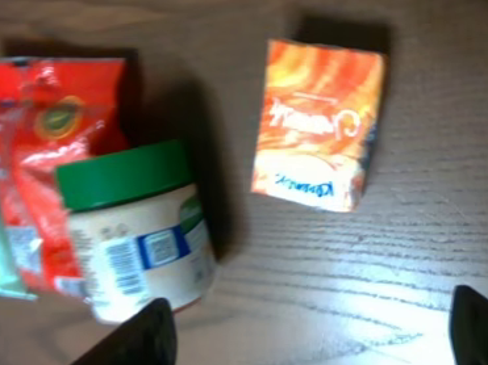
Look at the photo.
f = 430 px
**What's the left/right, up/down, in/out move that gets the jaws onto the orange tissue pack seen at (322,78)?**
Right: 0.8 centimetres; up: 3.3 centimetres; forward: 11.3 centimetres

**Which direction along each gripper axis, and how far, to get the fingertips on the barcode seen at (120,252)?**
Left: 8.5 centimetres; down: 4.4 centimetres; forward: 9.2 centimetres

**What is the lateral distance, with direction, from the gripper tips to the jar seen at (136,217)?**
Left: 7.8 centimetres

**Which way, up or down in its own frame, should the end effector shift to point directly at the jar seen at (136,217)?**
Down

